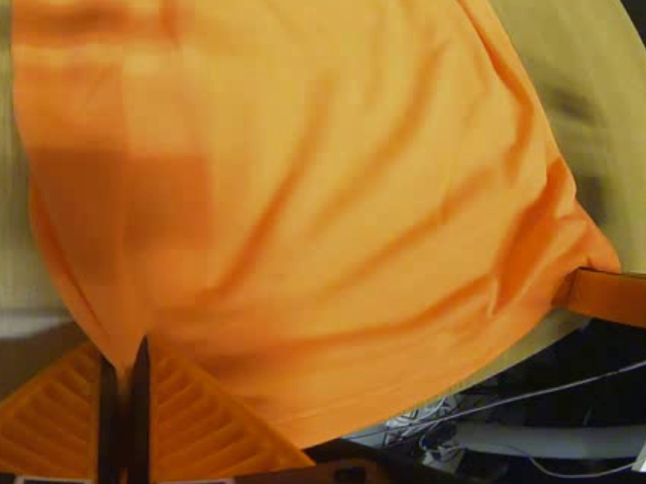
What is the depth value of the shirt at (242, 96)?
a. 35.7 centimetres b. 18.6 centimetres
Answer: b.
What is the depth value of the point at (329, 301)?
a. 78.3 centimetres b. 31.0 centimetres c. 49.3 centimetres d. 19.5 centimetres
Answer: d.
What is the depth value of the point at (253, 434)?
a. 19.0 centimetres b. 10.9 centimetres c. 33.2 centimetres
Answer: b.
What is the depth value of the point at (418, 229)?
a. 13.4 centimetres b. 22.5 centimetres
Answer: b.
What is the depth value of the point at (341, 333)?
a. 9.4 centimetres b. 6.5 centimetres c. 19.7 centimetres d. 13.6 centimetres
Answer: c.
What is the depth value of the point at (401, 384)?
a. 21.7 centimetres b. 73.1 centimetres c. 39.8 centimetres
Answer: a.
